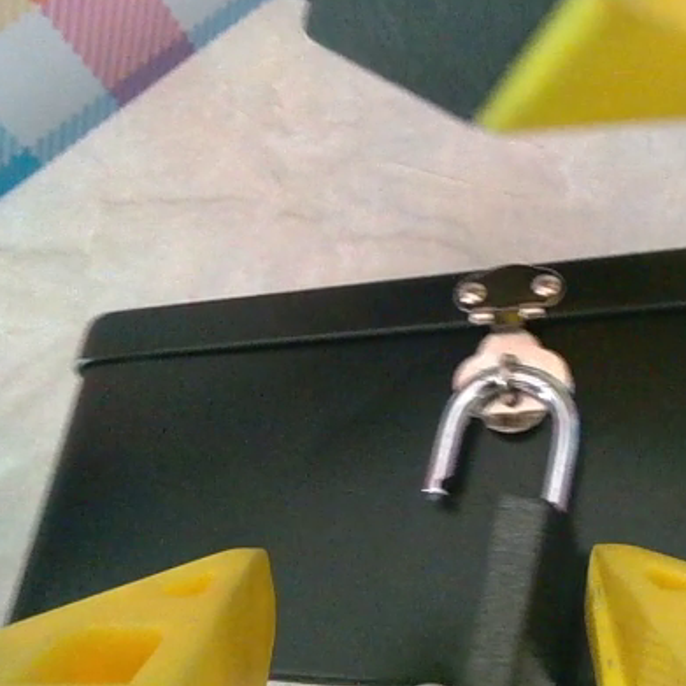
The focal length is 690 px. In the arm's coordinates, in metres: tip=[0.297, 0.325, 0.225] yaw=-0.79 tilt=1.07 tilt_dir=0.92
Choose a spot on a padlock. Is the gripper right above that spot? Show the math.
Padlock: pixel (513, 602)
Where the gripper would land: (476, 628)
Error right in the picture ~ 0.009 m
Error up in the picture ~ -0.001 m
Picture right, in the arm's axes = (cos(yaw), sin(yaw)) = (cos(-0.79), sin(-0.79)) = (0.704, -0.710)
Picture up, in the arm's axes = (-sin(yaw), cos(yaw)) = (0.710, 0.704)
Move = error right * picture right + error up * picture up = 0.009 * (0.704, -0.710) + (-0.001) * (0.710, 0.704) = (0.006, -0.007) m
Target = tip + move = (0.297, 0.325) + (0.006, -0.007) = (0.303, 0.318) m
Distance to move = sqrt(0.006**2 + (-0.007)**2) = 0.009 m
Lined up (within 0.02 m)? 0.009 < 0.02, so yes
